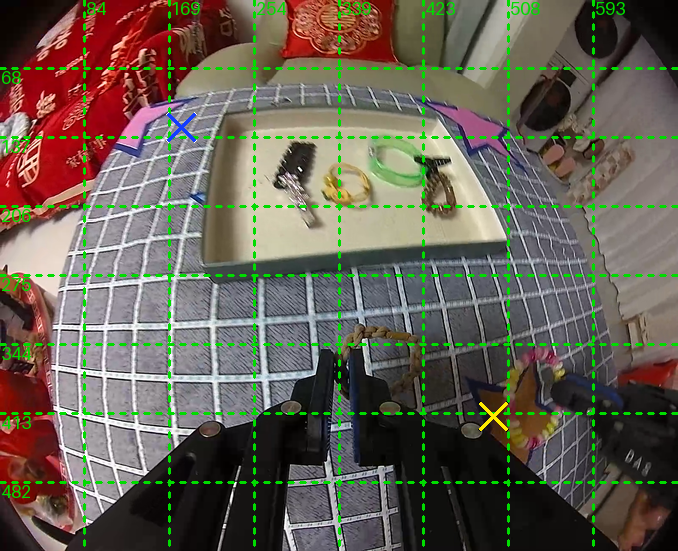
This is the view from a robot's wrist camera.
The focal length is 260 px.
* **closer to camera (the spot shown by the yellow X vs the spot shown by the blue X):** The spot shown by the yellow X
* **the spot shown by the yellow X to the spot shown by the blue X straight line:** 0.520 m
